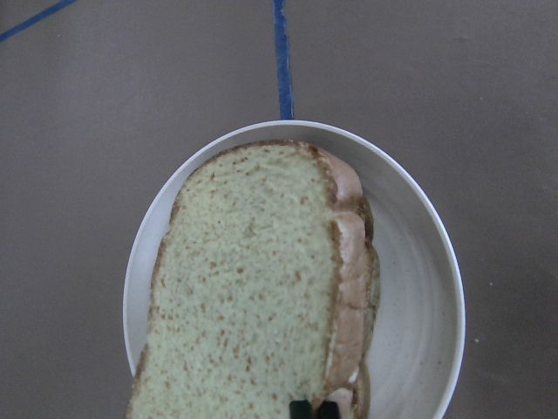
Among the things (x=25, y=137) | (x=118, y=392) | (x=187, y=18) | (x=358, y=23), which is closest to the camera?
(x=358, y=23)

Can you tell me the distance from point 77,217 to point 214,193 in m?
0.221

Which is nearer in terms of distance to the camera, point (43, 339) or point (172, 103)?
point (172, 103)

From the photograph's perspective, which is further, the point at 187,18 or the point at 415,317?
the point at 187,18

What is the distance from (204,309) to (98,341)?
0.625ft

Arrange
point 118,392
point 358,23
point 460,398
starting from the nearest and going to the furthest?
point 460,398 → point 358,23 → point 118,392

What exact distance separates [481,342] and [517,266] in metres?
0.041

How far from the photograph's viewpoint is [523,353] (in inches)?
7.39

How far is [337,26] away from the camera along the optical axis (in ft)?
0.854

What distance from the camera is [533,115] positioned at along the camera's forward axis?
0.665 feet

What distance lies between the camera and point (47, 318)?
337mm

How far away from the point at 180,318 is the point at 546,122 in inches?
7.78

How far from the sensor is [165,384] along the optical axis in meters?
0.165

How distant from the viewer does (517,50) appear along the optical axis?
0.694 feet

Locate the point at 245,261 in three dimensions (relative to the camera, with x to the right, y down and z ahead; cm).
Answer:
(-1.4, 2.1, 15.9)

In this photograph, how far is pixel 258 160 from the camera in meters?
0.165

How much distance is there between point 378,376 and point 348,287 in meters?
0.093

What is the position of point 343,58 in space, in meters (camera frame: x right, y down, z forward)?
(0.040, -0.094, 0.255)

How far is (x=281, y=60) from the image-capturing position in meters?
0.275

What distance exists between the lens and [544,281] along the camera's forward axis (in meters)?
0.189

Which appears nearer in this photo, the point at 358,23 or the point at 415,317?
the point at 415,317

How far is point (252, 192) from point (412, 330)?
0.109m

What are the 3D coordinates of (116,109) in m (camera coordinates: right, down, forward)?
(-0.138, -0.083, 0.341)
